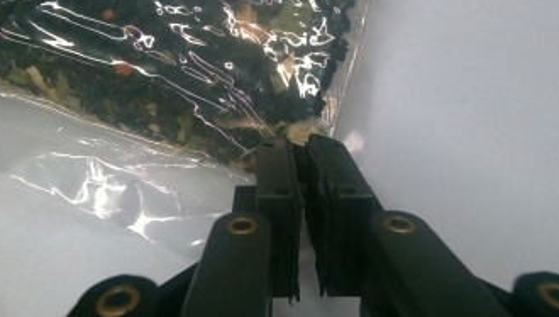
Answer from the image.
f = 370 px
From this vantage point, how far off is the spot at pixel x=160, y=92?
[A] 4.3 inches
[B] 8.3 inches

A

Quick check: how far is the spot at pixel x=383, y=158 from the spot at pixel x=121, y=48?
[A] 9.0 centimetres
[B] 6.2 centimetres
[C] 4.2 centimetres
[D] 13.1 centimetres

A

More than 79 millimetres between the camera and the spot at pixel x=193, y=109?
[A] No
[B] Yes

B

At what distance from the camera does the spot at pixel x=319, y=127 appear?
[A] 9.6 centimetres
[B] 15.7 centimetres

A

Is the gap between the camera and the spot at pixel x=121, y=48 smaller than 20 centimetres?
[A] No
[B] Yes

B

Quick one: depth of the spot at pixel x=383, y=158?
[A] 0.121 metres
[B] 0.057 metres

A

